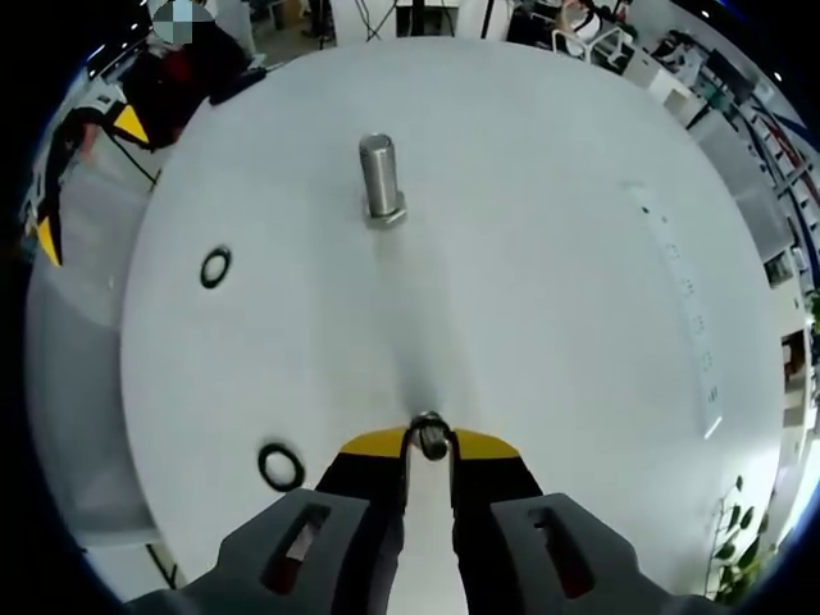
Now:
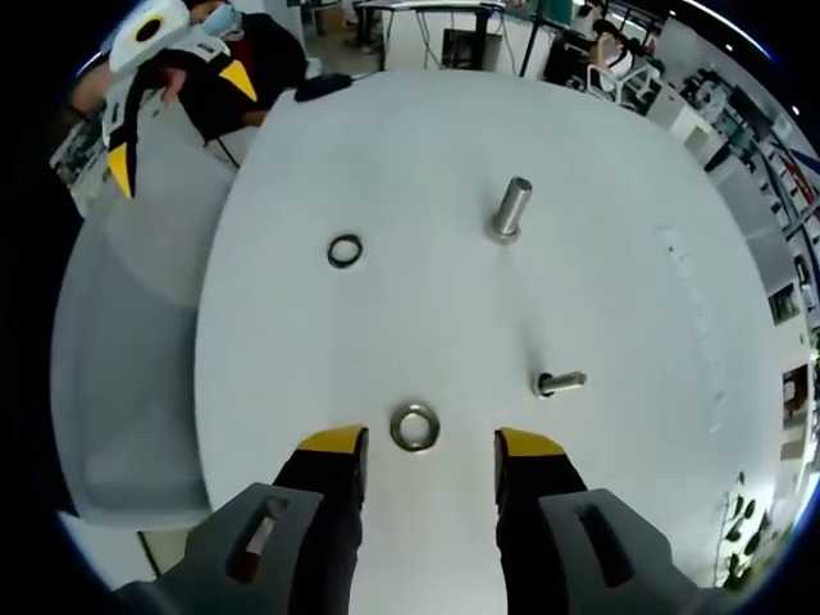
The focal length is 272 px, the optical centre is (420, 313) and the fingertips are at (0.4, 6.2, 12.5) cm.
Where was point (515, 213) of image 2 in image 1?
[384, 184]
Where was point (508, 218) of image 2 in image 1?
[380, 193]
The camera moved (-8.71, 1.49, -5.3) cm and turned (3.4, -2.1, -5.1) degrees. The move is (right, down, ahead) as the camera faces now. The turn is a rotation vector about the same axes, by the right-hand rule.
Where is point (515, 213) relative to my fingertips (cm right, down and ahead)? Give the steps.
In image 1: (384, 184)
Lens distortion: too large to triangulate
Depth ~ 20.3 cm
Right of the camera ~ 7.8 cm
Down from the camera ~ -8.2 cm
Offset = (right, down, depth) - fingertips = (7.8, -8.2, 20.3) - (0.4, 6.2, 12.5) = (7.4, -14.4, 7.8) cm
Between the fingers? no
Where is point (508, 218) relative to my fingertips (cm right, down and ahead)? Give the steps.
In image 1: (380, 193)
Lens distortion: too large to triangulate
Depth ~ 21.1 cm
Right of the camera ~ 7.4 cm
Down from the camera ~ -8.0 cm
Offset = (right, down, depth) - fingertips = (7.4, -8.0, 21.1) - (0.4, 6.2, 12.5) = (7.0, -14.2, 8.6) cm
Between the fingers? no
